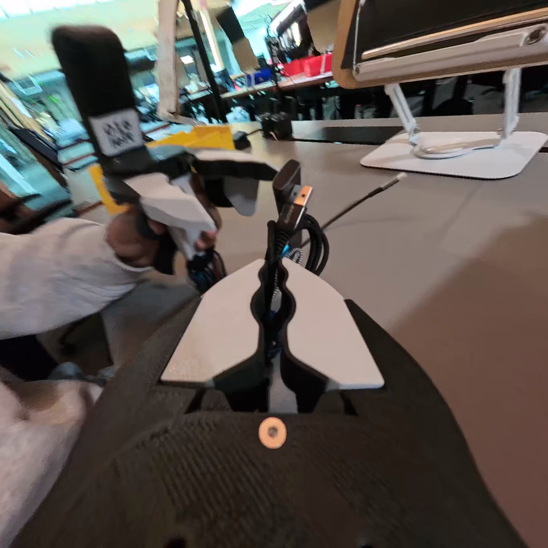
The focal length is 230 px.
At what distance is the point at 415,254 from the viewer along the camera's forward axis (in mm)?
242

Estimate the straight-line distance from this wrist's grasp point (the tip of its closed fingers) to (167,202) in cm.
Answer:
7.8

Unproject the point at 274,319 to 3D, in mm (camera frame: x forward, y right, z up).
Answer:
(143, 0, -28)

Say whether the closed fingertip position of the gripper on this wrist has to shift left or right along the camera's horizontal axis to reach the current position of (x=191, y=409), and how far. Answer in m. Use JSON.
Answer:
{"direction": "left", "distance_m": 0.021}

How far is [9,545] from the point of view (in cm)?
13.0

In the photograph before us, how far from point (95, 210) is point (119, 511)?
0.776 meters

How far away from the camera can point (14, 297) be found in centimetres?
26.1

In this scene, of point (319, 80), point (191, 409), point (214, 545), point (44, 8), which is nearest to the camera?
point (214, 545)

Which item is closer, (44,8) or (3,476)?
(3,476)

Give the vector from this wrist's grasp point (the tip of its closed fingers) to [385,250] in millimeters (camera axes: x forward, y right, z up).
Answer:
(111, 125, 19)

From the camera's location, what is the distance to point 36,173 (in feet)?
14.468

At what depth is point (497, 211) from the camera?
0.852 ft

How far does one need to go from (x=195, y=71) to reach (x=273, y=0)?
1993 mm

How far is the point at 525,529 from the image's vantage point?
106 mm

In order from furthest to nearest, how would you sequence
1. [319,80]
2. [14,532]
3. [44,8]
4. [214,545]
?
[44,8] > [319,80] > [14,532] > [214,545]

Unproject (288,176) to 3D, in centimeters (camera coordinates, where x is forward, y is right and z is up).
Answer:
(13.9, 0.9, 5.9)

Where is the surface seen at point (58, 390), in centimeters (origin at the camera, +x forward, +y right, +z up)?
(24.8, -23.2, -12.6)

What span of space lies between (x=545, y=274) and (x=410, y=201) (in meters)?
0.160

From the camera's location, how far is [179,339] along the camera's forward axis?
7.7 centimetres

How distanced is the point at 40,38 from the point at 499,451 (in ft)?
23.128

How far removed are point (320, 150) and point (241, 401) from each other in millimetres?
559

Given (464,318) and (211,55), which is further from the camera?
(211,55)

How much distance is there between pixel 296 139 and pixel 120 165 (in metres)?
0.590

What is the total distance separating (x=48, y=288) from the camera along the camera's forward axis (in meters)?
0.266

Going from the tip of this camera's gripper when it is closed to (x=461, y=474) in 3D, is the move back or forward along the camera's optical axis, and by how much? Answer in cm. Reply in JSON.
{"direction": "back", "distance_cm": 9.7}

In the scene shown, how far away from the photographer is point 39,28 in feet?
12.906
